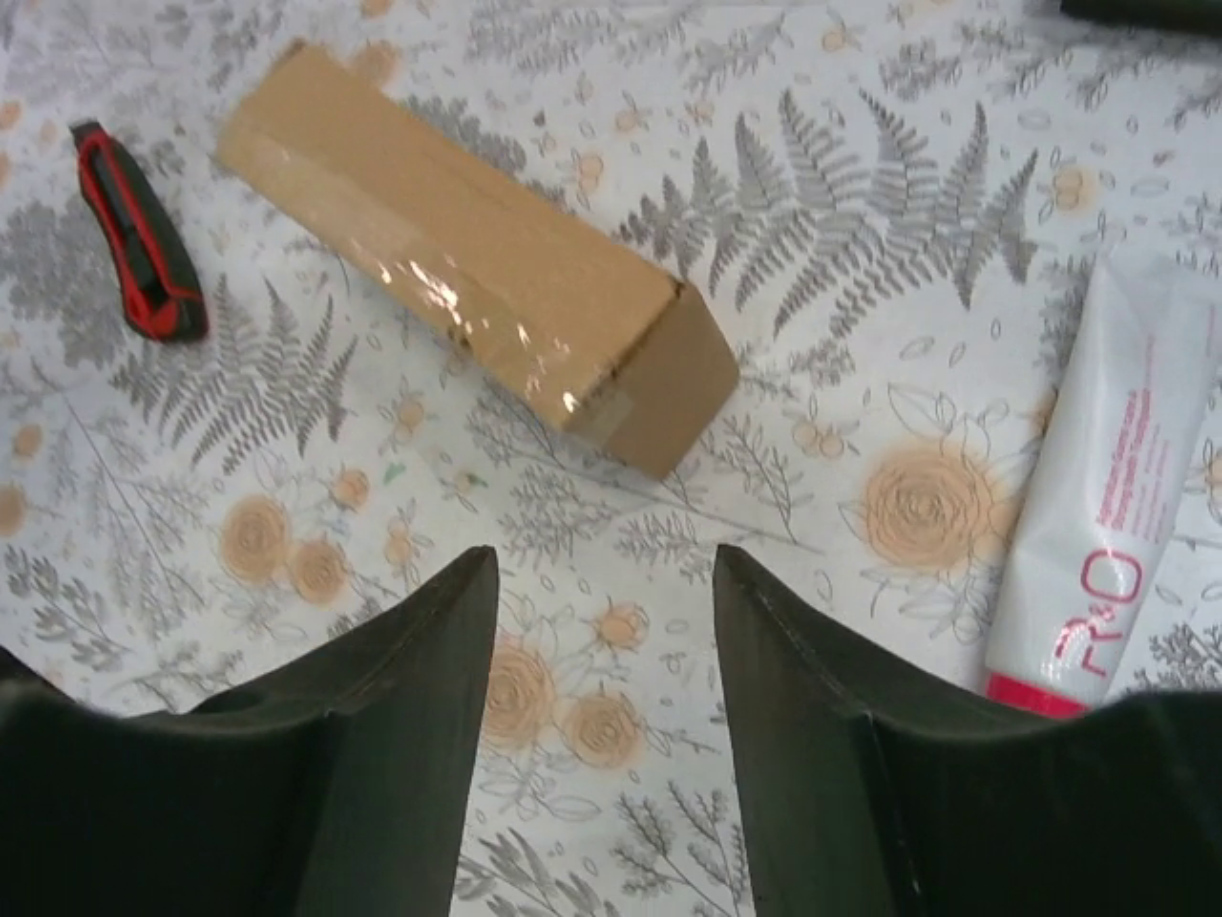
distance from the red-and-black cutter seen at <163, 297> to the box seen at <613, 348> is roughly 29 centimeters
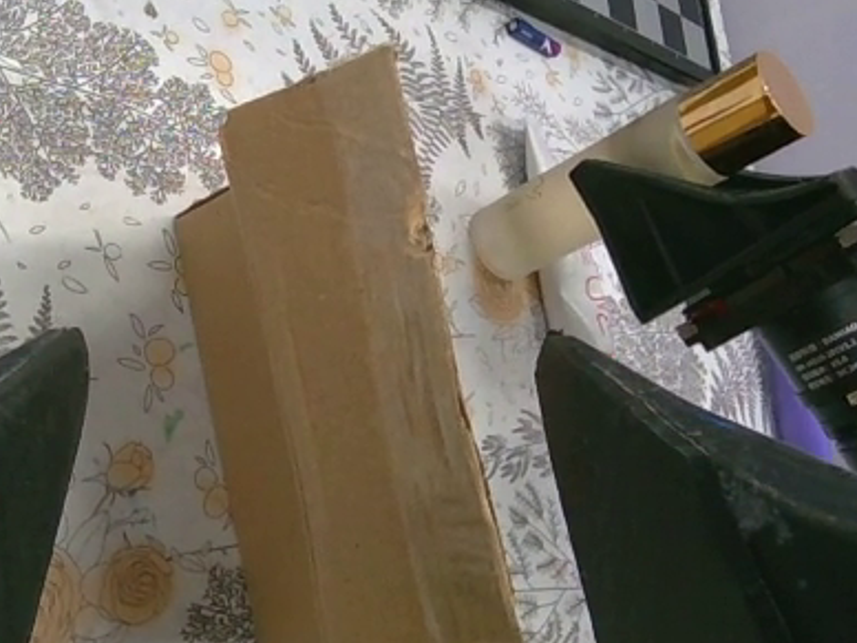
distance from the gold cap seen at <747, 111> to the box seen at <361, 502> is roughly 26 centimeters
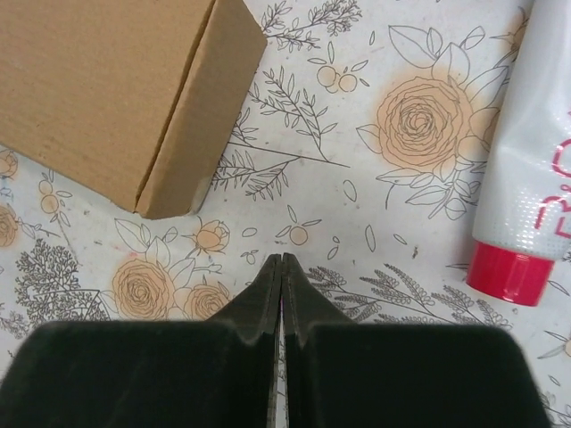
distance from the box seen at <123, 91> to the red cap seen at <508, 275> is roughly 16 centimeters
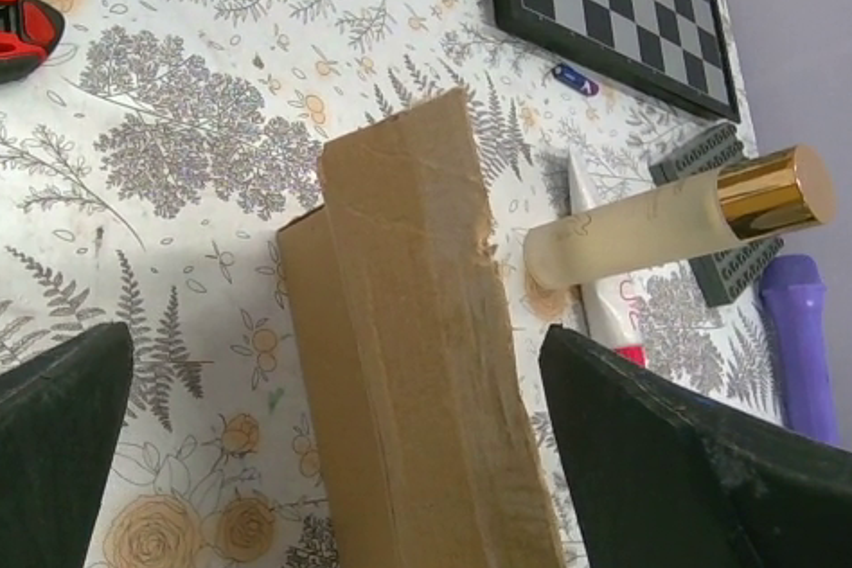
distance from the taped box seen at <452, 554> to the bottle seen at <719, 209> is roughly 25 centimeters
